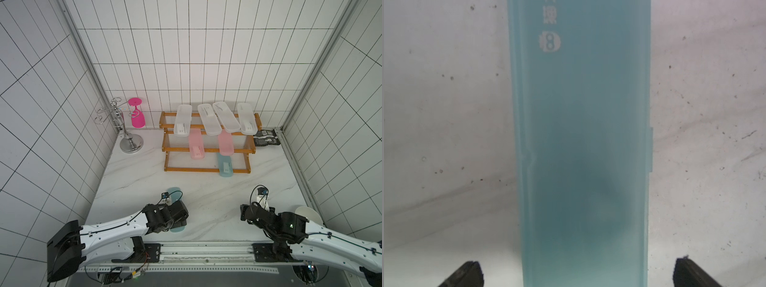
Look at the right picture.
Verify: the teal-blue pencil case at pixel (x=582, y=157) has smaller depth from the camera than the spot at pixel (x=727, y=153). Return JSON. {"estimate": true}
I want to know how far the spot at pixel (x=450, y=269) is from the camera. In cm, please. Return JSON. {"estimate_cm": 11.6}
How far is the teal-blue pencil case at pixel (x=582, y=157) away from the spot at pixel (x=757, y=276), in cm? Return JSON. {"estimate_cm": 17.5}
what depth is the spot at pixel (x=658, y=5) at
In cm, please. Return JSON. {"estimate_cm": 12.7}
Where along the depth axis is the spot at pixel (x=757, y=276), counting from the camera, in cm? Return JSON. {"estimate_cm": 16.7}
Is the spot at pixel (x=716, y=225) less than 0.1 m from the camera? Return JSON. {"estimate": false}
